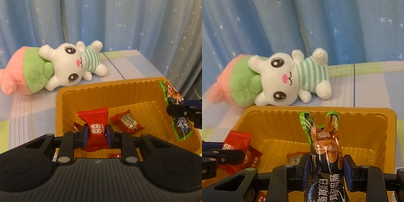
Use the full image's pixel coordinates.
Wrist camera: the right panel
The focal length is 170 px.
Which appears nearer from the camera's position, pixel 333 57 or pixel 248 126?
pixel 248 126

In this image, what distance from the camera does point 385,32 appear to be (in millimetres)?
443

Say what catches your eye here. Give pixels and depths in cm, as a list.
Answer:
- sausage packet (327,148): 13.2 cm

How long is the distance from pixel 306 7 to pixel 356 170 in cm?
50.0

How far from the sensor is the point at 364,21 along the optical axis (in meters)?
0.46

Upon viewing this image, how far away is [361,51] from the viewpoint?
0.54 m

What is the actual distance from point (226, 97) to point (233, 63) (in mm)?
92

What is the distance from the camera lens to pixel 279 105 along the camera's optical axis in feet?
1.33

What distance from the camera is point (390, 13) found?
0.40 meters

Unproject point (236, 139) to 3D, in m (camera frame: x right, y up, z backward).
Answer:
(-0.095, -0.053, -0.234)

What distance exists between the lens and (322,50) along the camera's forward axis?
0.37m

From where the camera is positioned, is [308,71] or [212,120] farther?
[212,120]

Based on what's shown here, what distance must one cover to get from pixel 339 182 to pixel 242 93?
347mm

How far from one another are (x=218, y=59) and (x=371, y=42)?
60.7 cm

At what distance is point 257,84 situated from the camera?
0.41 metres

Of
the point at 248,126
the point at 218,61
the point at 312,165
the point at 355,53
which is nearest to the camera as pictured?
the point at 312,165

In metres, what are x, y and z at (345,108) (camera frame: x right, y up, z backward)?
(0.062, -0.010, -0.255)

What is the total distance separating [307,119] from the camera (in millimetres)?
157
